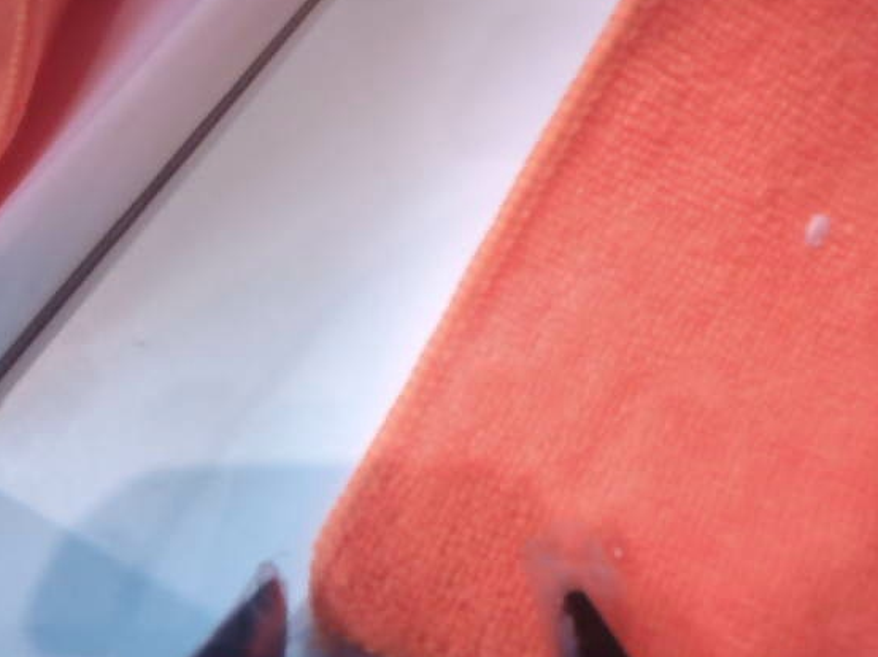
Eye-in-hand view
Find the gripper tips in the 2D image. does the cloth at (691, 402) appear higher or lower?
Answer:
Higher
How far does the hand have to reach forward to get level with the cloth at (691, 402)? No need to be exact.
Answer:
Approximately 33 millimeters
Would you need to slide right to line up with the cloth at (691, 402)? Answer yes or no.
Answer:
Yes
